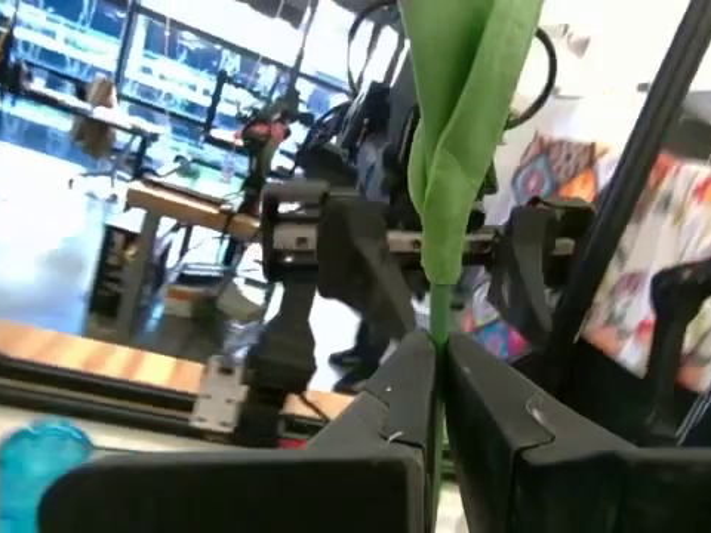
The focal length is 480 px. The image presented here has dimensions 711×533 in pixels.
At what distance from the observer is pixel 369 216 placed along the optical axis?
23.4 centimetres

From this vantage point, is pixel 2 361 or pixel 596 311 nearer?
pixel 2 361

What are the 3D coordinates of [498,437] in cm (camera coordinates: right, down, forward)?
(1.9, 2.3, 6.3)

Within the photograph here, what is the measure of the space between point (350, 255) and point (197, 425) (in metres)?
0.47

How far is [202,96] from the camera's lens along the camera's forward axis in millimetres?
4285

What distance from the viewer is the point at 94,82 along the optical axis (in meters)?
3.99

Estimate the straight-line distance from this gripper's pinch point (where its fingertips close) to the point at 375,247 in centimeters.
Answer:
12.7

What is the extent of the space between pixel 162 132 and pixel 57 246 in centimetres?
133.2

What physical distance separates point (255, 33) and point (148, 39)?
0.87 meters

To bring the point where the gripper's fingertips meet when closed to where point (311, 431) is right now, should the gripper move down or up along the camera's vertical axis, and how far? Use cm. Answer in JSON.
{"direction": "down", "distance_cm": 21.2}

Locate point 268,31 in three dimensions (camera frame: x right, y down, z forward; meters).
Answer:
(-0.761, -2.090, 4.351)

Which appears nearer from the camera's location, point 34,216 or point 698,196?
point 698,196

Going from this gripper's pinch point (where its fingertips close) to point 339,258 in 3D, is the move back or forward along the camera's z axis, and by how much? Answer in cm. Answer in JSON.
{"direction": "forward", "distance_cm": 13.6}

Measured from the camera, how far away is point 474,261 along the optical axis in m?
0.27

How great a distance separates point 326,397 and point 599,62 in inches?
184.52

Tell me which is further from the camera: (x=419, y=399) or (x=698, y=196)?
(x=698, y=196)

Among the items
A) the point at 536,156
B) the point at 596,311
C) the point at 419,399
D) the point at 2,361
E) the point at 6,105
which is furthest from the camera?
the point at 6,105

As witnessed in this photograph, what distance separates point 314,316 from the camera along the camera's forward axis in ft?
2.02

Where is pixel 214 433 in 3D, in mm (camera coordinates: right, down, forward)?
(-176, 210, 616)

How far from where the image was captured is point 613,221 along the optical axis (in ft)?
1.99

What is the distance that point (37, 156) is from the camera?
4.08 metres

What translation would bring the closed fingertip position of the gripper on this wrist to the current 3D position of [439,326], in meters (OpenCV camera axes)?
(-0.001, -0.007, -0.006)

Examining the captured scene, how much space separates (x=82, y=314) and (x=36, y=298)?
248mm

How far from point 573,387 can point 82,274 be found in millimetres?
2944

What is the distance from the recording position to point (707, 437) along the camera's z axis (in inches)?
77.74

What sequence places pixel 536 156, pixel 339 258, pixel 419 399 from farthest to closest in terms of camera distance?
pixel 536 156 → pixel 339 258 → pixel 419 399

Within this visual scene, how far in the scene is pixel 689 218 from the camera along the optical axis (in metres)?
2.22
